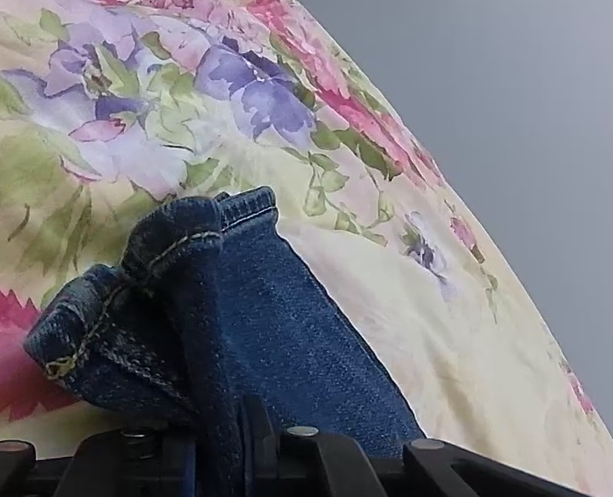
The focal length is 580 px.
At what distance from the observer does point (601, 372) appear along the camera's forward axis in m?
1.648

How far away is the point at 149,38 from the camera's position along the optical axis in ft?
0.939

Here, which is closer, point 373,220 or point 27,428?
point 27,428

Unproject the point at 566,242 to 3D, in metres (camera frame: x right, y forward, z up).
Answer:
(0.796, 1.625, 0.023)

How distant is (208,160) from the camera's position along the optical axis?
274 mm

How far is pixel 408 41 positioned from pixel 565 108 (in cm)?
51.9

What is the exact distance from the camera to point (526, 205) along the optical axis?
165.1 cm

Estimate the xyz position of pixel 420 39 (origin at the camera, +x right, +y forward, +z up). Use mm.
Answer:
(363, 1666, 639)

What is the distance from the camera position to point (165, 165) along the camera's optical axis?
0.246 meters

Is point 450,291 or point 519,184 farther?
point 519,184

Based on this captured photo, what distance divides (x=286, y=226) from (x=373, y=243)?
87 millimetres

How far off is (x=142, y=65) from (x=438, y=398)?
0.812 feet

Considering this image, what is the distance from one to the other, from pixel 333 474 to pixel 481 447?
283 mm

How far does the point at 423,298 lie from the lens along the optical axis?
1.229 ft

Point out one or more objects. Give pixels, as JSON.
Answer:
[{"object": "pants", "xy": [268, 325]}]

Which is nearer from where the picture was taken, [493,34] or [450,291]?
[450,291]

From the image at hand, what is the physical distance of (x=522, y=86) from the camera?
5.207 feet

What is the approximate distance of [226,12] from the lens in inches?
16.85
